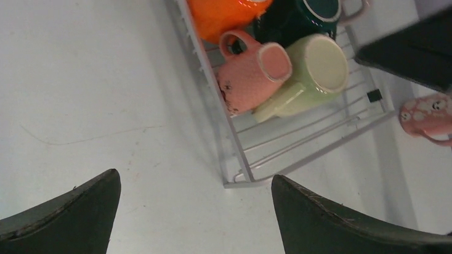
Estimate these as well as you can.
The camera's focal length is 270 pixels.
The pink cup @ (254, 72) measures 0.084 m across.
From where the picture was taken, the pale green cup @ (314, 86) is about 0.301 m away.
